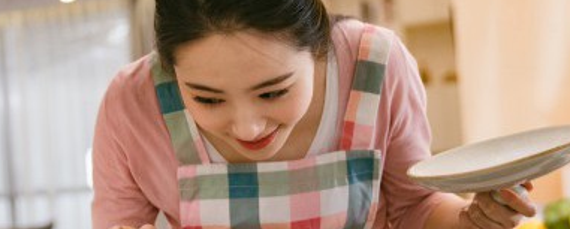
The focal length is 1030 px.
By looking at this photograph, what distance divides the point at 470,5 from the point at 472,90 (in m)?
0.41

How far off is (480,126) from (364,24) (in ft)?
12.3

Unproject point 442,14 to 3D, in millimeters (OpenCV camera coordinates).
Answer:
(1054, -673, 6914)

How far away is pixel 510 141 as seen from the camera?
109 centimetres

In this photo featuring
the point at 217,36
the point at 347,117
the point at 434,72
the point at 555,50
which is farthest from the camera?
the point at 434,72

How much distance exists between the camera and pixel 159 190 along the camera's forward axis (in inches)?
50.5

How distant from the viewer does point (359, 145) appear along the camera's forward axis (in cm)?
126

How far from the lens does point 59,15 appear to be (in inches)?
318

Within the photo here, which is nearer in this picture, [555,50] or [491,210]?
[491,210]

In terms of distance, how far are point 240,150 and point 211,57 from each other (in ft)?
0.62

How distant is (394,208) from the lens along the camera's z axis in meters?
1.35

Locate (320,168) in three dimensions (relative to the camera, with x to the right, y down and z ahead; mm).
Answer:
(44, 65, 1257)

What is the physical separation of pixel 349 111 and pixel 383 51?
0.27 feet

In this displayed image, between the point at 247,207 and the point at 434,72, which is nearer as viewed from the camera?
the point at 247,207

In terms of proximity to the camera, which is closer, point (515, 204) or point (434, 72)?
point (515, 204)

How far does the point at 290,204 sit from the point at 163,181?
0.53ft

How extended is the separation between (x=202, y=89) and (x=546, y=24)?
4019 millimetres

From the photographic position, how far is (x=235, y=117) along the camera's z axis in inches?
41.3

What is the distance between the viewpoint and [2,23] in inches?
311

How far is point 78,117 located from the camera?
811 centimetres

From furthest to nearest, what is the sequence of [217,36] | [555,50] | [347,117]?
[555,50] → [347,117] → [217,36]

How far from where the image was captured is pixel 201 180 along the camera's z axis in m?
1.25

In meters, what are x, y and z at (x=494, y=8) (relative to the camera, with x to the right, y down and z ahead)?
(0.99, -0.50, 4.86)
